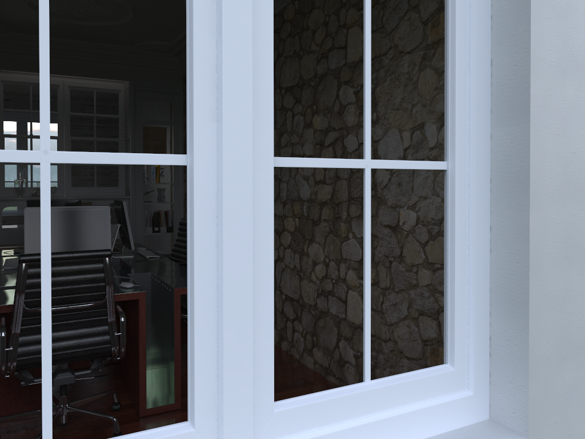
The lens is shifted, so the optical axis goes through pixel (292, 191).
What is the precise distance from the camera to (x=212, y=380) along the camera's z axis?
107 cm

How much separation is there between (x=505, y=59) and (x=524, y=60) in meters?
0.06

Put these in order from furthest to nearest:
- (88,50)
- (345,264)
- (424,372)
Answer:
(88,50) → (345,264) → (424,372)

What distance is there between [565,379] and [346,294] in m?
1.62

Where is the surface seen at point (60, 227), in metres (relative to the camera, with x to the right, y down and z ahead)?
(-1.41, 0.22, 3.07)

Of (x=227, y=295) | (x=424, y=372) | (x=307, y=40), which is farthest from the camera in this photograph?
(x=307, y=40)

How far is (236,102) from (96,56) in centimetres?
572

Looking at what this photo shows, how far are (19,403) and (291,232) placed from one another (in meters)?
2.11

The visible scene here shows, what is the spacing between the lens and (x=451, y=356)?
1403mm

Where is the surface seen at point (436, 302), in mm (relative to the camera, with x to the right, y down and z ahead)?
(732, 567, 2577)

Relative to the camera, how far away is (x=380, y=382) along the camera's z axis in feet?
4.25

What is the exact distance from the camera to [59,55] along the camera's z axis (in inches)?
235

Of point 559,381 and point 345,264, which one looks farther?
point 345,264

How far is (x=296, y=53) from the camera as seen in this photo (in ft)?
12.8

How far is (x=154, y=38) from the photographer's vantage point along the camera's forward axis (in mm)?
5714

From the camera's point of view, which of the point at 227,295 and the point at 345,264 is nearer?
the point at 227,295

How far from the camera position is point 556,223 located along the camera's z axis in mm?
1778

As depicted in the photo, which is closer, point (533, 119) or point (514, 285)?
point (514, 285)

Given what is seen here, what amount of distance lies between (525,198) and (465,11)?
1.76 feet

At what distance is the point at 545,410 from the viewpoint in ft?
5.78

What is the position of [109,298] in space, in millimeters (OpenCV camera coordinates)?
(-946, 557, 2622)

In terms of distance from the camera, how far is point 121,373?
11.5 feet

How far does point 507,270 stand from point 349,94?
6.71ft
